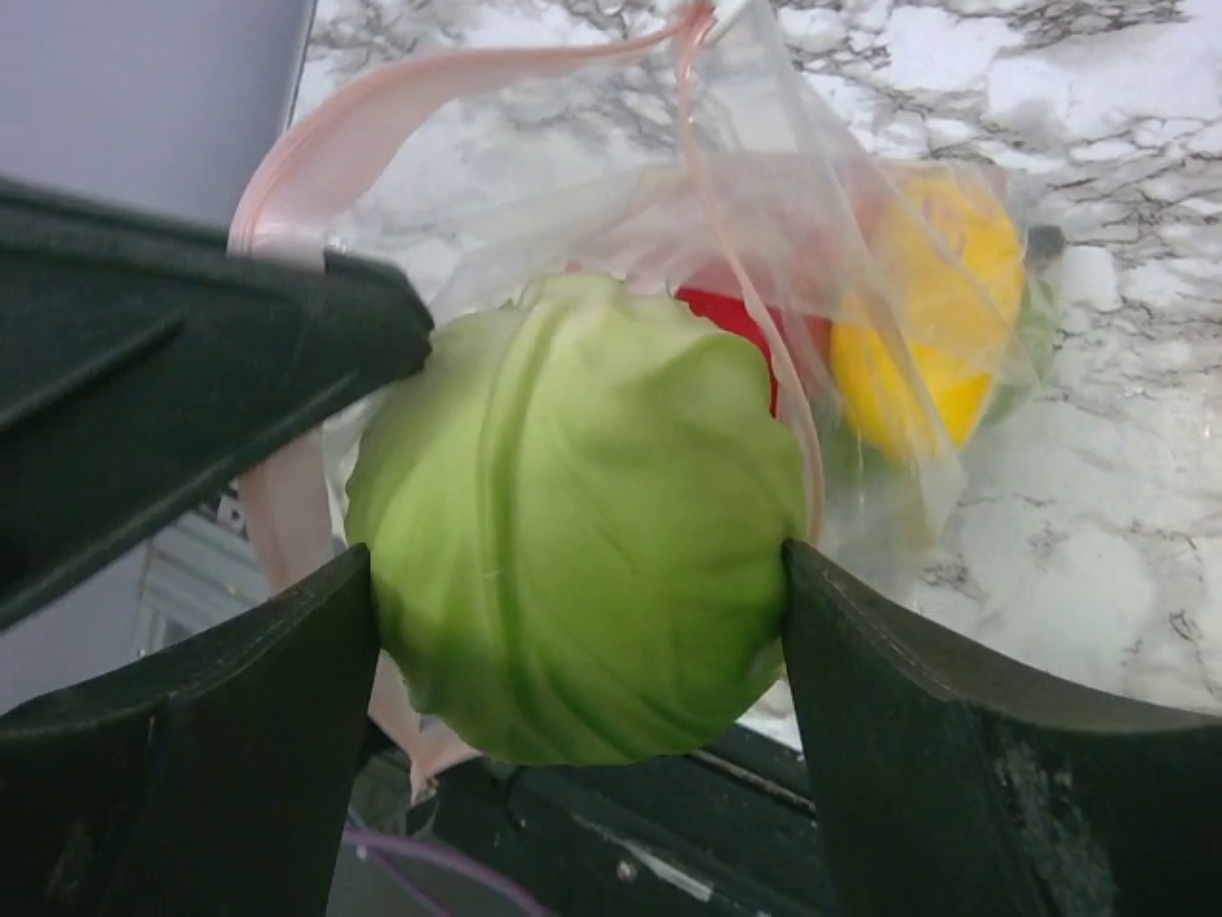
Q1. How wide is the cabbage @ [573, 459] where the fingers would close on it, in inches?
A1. approximately 3.4 inches

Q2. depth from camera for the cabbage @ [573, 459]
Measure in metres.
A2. approximately 0.119 metres

